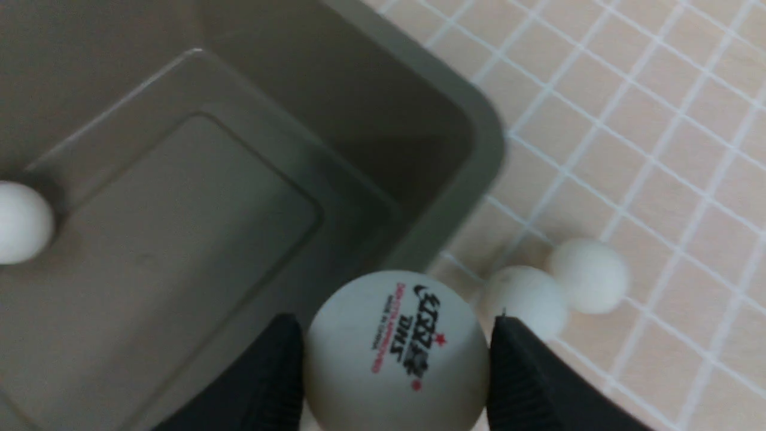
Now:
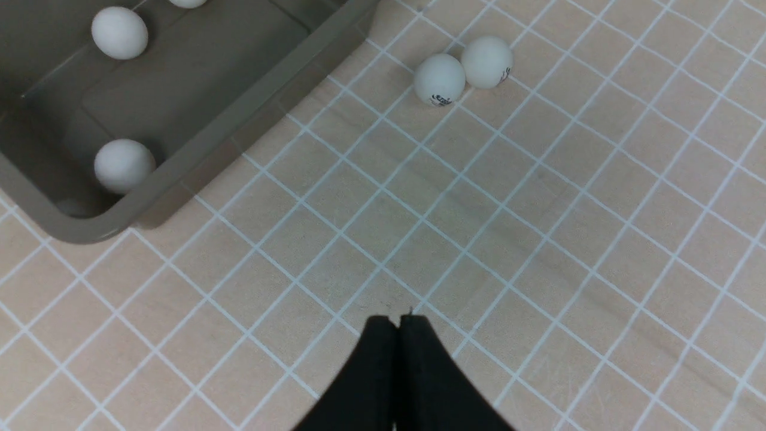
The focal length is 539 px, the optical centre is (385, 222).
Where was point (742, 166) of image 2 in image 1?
out of view
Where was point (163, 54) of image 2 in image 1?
[84, 244]
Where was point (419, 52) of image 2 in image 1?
[482, 243]
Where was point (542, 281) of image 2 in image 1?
out of view
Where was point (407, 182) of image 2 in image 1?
out of view
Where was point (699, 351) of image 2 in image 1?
out of view
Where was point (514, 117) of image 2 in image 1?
[626, 354]
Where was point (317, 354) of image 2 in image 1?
out of view
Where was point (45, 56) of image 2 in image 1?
out of view
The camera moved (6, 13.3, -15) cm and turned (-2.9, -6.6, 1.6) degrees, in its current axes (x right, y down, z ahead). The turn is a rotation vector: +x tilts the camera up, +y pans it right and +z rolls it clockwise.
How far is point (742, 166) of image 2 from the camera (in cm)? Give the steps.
Same point in image 1: out of view, so can't triangulate
Depth by eye ≈ 41.3 cm
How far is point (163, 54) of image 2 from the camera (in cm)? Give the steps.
Same point in image 1: (84, 244)
Lens distortion: small
With the camera's turn undone = (84, 244) rotated by (2.9, 6.6, -1.6) degrees = (161, 223)
Shift in y = 223 - 54 = 169 px
Pixels from centre = 223 - 222 = 1 px
Depth = (focal length × move down - pixels from centre × move ahead) / shift = (539 × 13.3 - 1 × (-15)) / 169 = (7168.7 - (-15)) / 169 = 7183.7 / 169 = 42.5 cm
